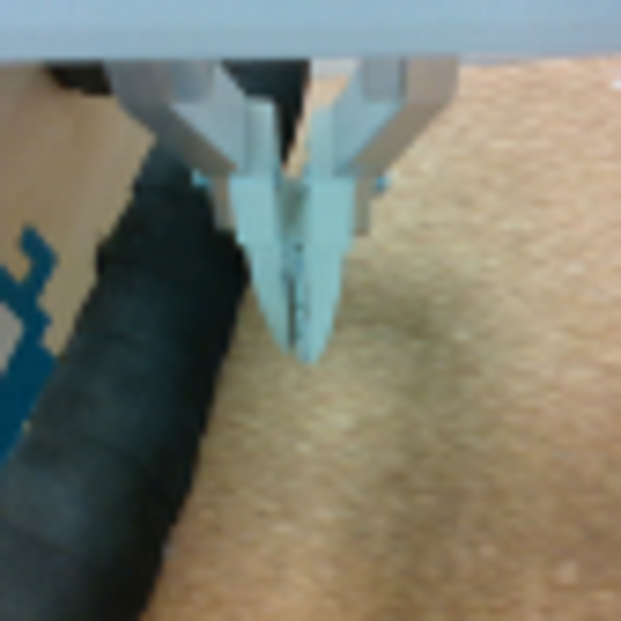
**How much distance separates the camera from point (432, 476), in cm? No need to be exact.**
approximately 27 cm

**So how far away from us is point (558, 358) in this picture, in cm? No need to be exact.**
approximately 29 cm

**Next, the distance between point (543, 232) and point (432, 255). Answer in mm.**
approximately 46 mm

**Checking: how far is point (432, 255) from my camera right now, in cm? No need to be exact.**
approximately 33 cm

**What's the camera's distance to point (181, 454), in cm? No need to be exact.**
approximately 29 cm

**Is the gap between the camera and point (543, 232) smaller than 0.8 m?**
yes

